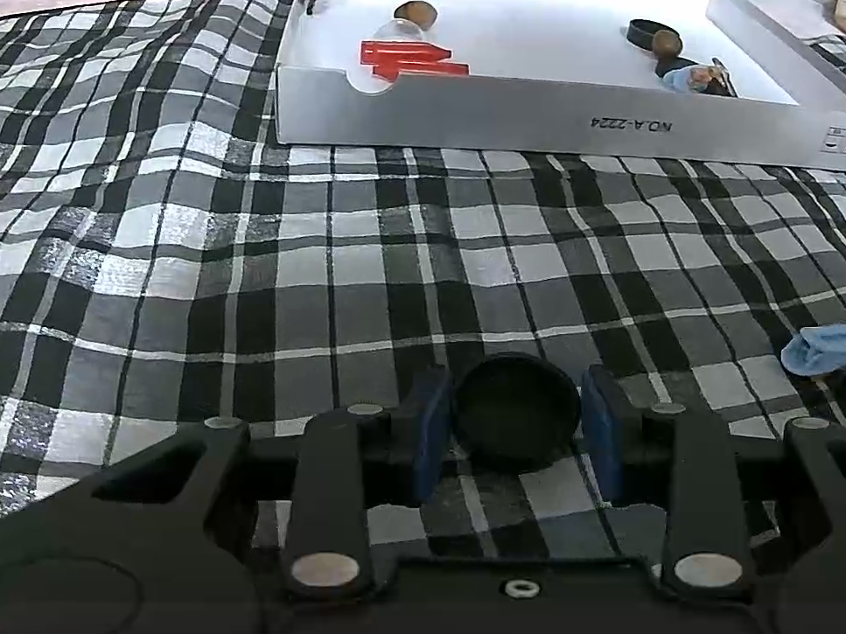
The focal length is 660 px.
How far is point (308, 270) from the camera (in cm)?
20.1
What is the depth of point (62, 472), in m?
0.122
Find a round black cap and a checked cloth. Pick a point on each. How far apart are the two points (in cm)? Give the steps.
Round black cap: at (517, 407), depth ≈ 16.1 cm
Checked cloth: at (174, 241), depth ≈ 19.9 cm
Offset across the image ≈ 12.3 cm
Depth offset = 19.9 - 16.1 = 3.8 cm
Distance = √(offset across the image² + depth offset²) = √(12.3² + 3.8²) = 12.9 cm
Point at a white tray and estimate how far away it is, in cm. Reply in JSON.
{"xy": [576, 128], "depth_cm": 27.4}
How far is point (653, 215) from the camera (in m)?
0.252
